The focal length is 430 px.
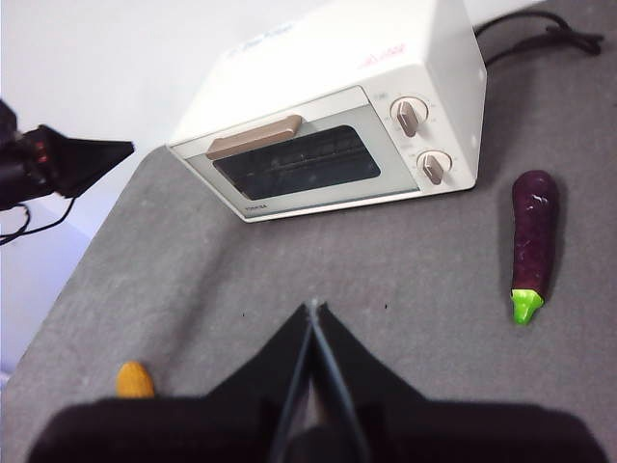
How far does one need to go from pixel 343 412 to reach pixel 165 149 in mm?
1125

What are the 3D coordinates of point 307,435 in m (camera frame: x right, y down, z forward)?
(-0.007, 0.159, 0.337)

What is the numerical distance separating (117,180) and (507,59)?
1.05 metres

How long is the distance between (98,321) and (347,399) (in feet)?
2.69

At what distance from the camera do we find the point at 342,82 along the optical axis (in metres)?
0.42

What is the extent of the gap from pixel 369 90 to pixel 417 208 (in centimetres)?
19.1

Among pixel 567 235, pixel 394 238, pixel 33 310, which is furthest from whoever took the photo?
pixel 33 310

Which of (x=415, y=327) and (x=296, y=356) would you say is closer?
(x=296, y=356)

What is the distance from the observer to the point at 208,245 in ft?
2.46

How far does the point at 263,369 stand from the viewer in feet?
0.29

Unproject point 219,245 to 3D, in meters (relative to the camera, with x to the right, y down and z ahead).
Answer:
(-0.164, 0.026, 0.735)

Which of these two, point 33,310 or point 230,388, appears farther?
point 33,310

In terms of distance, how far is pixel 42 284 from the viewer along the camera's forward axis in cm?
142.9

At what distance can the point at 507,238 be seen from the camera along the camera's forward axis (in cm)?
46.5

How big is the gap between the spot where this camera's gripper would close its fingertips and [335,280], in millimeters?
424

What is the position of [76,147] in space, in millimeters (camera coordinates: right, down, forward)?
(-251, -87, 457)

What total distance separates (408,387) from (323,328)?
32 millimetres

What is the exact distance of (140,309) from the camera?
0.74 meters

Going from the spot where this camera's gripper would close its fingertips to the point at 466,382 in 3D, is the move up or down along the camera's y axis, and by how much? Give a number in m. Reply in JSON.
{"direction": "down", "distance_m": 0.114}

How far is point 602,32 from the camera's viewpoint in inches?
22.54

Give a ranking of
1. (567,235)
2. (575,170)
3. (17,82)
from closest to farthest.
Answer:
(567,235) < (575,170) < (17,82)

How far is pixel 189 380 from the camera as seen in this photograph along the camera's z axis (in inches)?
22.97

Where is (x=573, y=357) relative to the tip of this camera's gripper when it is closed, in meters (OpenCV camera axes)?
(0.217, 0.082, 0.234)

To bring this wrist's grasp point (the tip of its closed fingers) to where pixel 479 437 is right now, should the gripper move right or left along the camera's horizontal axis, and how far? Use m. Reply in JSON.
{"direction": "right", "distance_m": 0.020}

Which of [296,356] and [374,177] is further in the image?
[374,177]

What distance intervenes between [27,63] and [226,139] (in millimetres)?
766

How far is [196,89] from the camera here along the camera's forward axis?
0.96 metres
